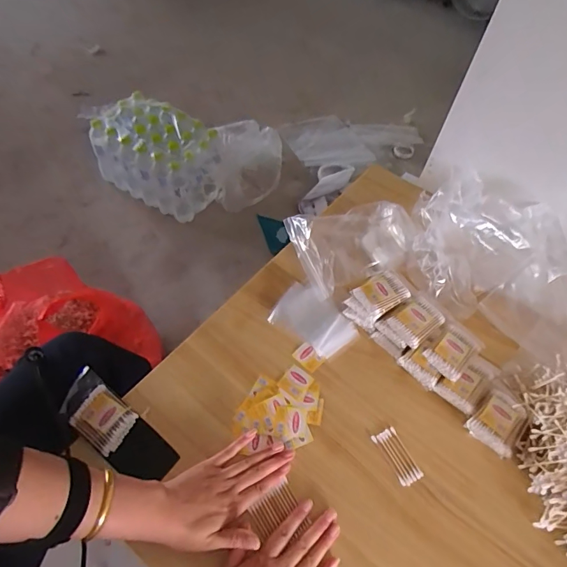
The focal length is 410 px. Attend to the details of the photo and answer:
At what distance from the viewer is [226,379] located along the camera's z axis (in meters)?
0.609

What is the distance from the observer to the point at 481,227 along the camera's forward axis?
692mm

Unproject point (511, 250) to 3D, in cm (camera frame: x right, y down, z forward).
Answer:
(38.8, -5.7, 68.4)

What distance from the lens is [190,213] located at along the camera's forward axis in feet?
4.682

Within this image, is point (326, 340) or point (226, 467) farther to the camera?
point (326, 340)

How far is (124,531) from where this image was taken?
0.429 meters

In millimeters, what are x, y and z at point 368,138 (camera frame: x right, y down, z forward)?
(367, -618, 1756)

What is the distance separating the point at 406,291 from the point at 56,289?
0.857m

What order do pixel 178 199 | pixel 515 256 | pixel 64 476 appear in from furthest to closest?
pixel 178 199 → pixel 515 256 → pixel 64 476

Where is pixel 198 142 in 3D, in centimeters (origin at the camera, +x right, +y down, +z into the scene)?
(-26.5, -44.4, 132.7)

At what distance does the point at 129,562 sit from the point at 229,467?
23.61 inches

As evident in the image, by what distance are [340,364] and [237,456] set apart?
0.199m

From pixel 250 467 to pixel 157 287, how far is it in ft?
2.642

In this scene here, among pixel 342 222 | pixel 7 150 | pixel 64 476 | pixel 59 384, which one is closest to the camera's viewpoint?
pixel 64 476

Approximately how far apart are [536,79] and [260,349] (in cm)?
61.0

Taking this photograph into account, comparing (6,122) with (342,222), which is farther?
(6,122)

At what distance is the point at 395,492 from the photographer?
53.0 centimetres

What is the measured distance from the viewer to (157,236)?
4.724 ft

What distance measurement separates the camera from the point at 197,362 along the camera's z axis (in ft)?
2.046

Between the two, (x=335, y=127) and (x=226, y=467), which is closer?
(x=226, y=467)

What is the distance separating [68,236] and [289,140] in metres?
0.938

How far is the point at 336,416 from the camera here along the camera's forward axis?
23.16 inches

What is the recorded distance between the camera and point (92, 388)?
58.5cm
